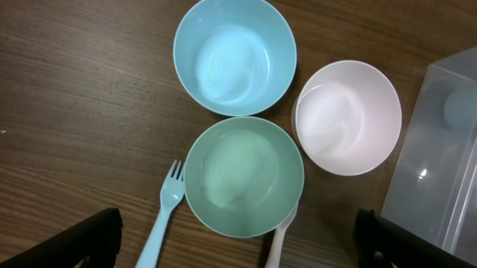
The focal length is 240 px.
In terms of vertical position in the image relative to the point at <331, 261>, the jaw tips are further up.
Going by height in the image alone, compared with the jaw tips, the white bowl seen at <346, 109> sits higher.
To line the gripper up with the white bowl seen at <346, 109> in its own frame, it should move 13 cm to the right and 3 cm down.
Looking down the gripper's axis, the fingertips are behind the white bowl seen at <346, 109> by 21 cm.
